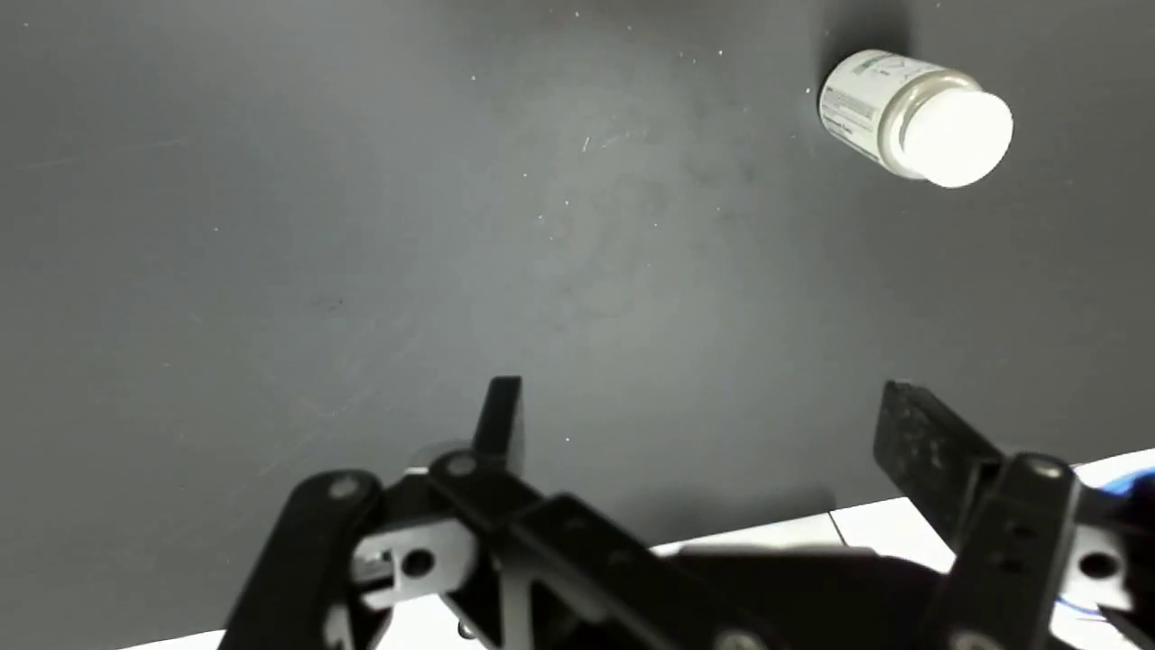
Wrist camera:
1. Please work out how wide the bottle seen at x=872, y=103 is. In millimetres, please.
about 50 mm
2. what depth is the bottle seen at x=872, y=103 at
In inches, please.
about 12.5 in
